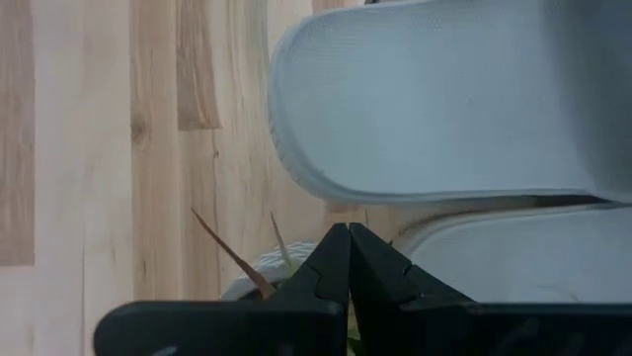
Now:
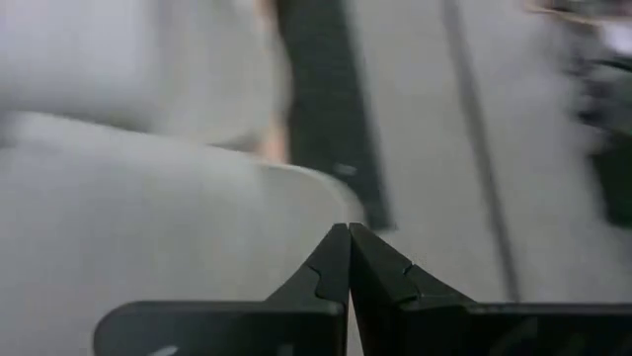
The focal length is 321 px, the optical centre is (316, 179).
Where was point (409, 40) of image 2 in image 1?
out of view
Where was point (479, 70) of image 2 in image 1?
out of view
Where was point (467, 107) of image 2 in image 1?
out of view
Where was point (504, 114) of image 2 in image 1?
out of view
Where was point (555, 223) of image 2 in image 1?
out of view
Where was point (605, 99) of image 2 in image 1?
out of view
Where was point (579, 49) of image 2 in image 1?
out of view
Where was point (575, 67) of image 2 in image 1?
out of view
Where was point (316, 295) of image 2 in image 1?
on the gripper
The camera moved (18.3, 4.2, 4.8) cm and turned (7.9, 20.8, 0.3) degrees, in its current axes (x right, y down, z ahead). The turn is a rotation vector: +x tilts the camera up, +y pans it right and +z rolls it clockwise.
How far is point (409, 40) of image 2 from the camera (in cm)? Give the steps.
In image 1: out of view, so can't triangulate
Depth ≈ 173.0 cm
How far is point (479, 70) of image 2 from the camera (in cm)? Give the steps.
In image 1: out of view, so can't triangulate
Depth ≈ 189.0 cm
